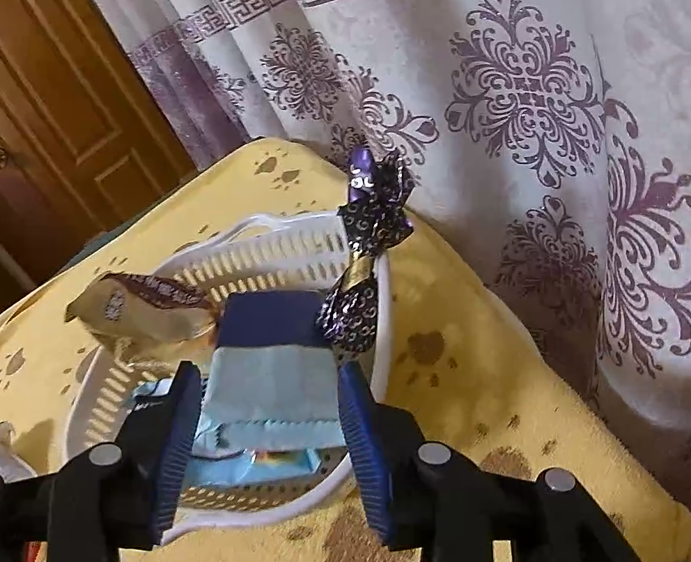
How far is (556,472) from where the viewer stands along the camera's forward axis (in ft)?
0.25

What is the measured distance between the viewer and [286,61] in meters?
0.47

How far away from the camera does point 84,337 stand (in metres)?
0.37

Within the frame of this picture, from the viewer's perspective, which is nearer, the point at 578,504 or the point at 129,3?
the point at 578,504

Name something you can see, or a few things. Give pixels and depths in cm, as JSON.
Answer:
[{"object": "blue packet", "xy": [271, 361], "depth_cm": 17.3}, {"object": "dark purple candy wrapper", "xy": [365, 242], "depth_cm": 18.4}, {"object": "tan packet", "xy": [145, 309], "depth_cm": 20.8}, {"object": "patterned curtain", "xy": [584, 89], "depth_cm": 20.1}]

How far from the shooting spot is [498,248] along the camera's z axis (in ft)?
1.14

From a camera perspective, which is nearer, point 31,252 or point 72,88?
point 72,88

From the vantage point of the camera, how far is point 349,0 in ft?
0.70

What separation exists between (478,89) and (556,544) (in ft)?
0.89

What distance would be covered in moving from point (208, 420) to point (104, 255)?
43.4 centimetres

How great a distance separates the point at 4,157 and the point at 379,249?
4.664 feet

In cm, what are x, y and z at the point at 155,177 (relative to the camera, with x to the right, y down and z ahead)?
(-61.9, -34.4, 128.4)

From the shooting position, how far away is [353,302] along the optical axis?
0.19m

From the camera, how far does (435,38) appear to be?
0.23 metres

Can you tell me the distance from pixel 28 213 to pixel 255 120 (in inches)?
40.17

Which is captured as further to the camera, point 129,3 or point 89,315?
point 129,3

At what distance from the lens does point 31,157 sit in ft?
3.49

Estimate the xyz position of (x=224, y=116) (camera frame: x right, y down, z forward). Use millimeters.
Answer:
(-274, -387, 923)
